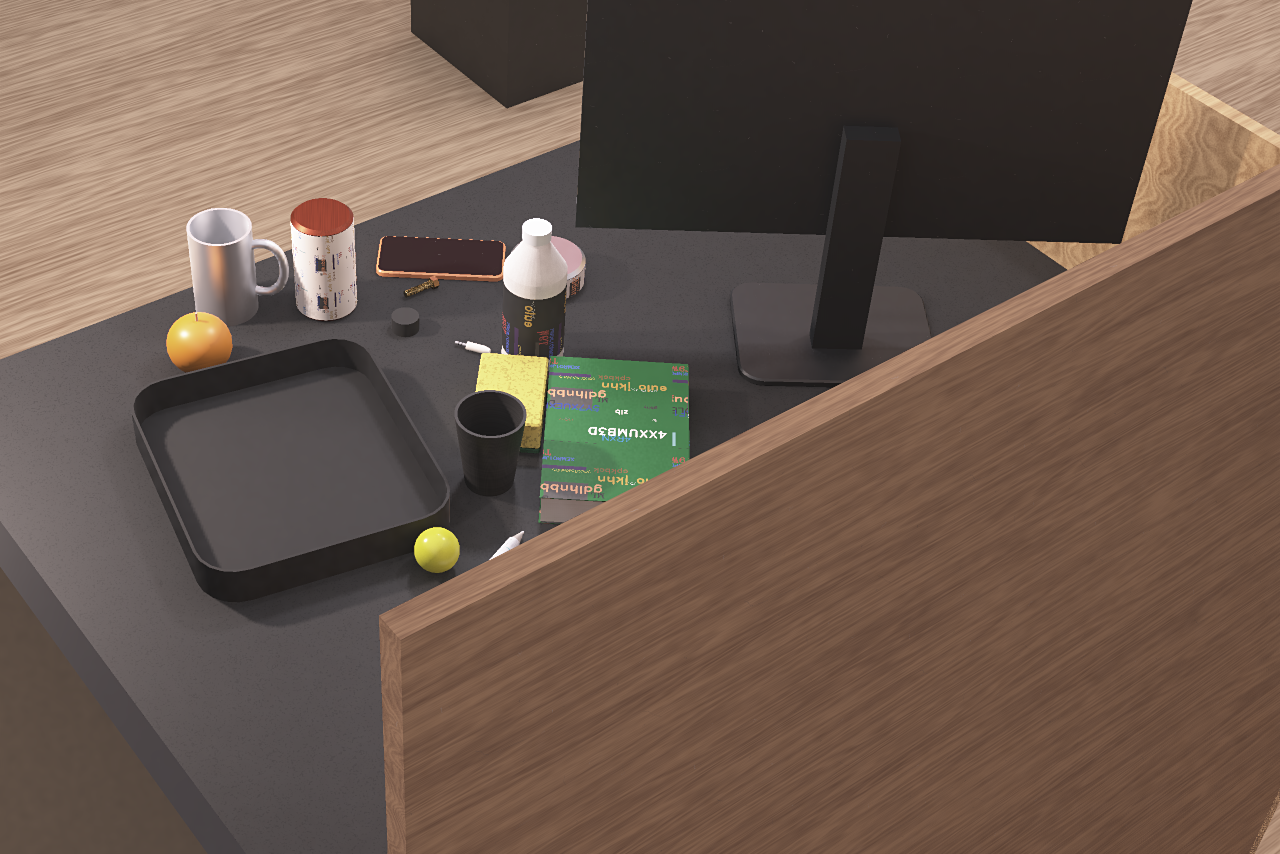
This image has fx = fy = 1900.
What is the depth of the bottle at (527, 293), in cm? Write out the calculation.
True span ≈ 6.4 cm
Edges: (503, 293), (565, 295)
Span in the image = √((565 − 503)² + (295 − 293)²) = 62 px
Depth = focal length × true span ÷ span in the image = 1900 × 6.4 ÷ 62 = 196.1 cm
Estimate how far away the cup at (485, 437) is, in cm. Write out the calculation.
True span ≈ 10.2 cm
Edges: (475, 492), (495, 390)
Span in the image = √((495 − 475)² + (492 − 390)²) = 104 px
Depth = focal length × true span ÷ span in the image = 1900 × 10.2 ÷ 104 = 186.3 cm
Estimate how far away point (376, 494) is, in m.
1.86
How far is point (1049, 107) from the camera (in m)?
1.90
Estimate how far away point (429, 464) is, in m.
1.86
